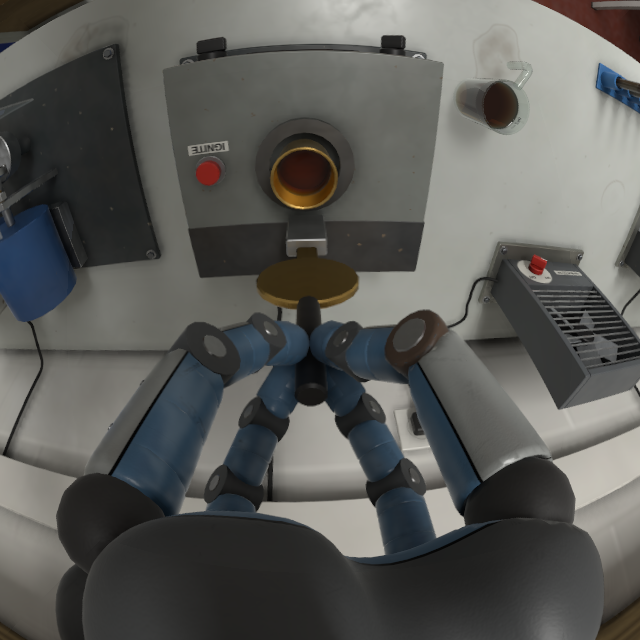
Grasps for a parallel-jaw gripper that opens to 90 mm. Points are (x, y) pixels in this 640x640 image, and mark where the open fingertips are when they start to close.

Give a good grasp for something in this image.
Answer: [[195, 155], [227, 184]]

